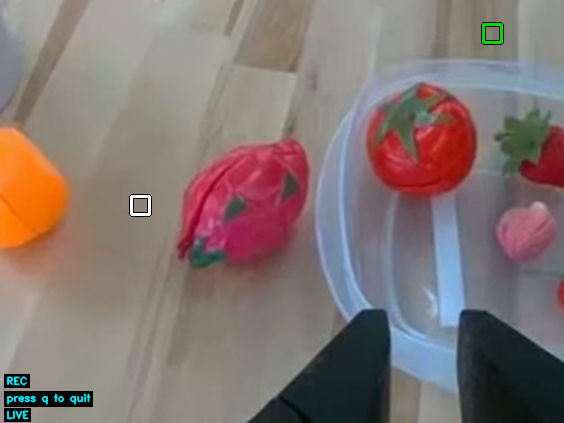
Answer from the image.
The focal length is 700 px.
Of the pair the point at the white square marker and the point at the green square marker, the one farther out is the point at the green square marker.
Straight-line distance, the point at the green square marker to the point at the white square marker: 0.24 meters.
